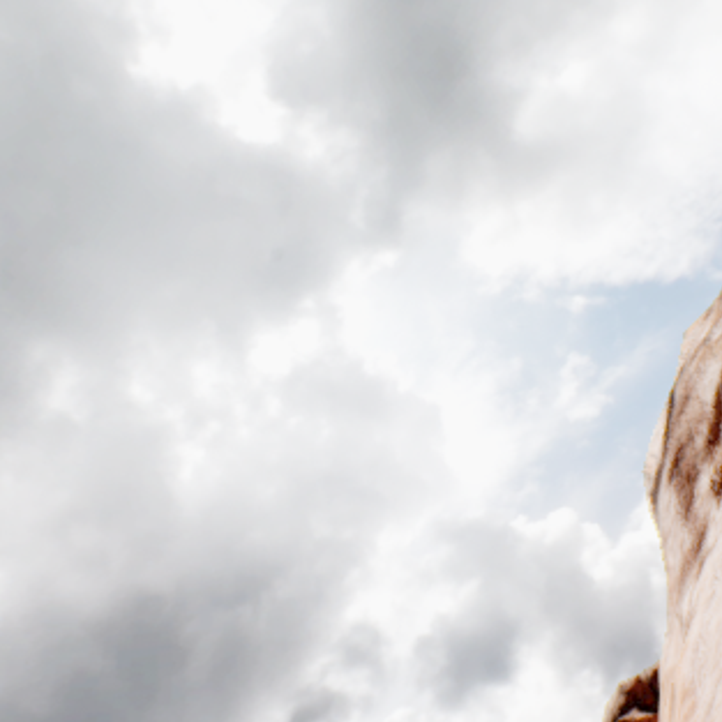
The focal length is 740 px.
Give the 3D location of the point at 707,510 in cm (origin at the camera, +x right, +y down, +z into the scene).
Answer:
(513, 223, 1063)

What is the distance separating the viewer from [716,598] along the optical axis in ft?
29.9

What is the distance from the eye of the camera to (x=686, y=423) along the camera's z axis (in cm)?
1225

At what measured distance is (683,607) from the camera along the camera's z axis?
33.9ft

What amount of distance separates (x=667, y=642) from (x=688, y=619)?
878 mm

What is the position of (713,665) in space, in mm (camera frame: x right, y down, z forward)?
(4029, 3478, 8152)

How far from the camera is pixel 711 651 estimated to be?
8.39m

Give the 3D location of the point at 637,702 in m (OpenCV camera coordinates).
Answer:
(7.50, 9.24, 19.40)

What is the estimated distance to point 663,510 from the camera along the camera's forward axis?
12.2 m

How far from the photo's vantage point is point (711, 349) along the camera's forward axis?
12741mm

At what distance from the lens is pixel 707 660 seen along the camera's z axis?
8407 millimetres

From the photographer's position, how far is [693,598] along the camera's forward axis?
32.9 ft

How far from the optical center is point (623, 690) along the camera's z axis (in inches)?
783
